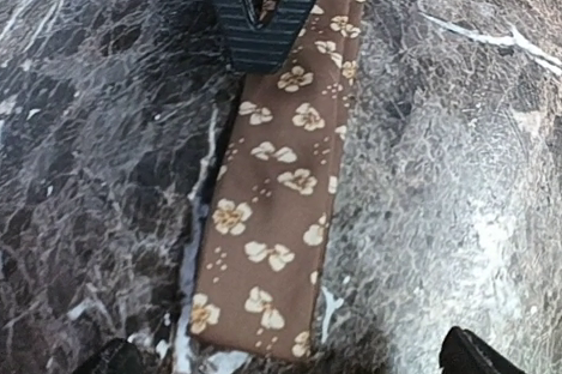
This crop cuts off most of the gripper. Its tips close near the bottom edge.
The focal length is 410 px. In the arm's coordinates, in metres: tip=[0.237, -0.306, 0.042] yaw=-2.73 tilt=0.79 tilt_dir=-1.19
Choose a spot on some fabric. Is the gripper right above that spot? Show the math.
Fabric: pixel (258, 285)
Spot straight below the gripper: (292, 355)
Gap right in the image ≈ -0.009 m
Gap up in the image ≈ 0.020 m
Image right, in the arm's axes = (cos(yaw), sin(yaw)) = (cos(-2.73), sin(-2.73)) = (-0.916, -0.400)
Image up, in the arm's axes = (-sin(yaw), cos(yaw)) = (0.400, -0.916)
Move = gap right × image right + gap up × image up = -0.009 × (-0.916, -0.400) + 0.020 × (0.400, -0.916) = (0.016, -0.015) m
Goal = tip + move = (0.237, -0.306) + (0.016, -0.015) = (0.253, -0.321) m
Length of the move = √(0.016² + (-0.015)²) = 0.022 m
Lined up (within 0.02 m)? 0.022 ≥ 0.02, so no
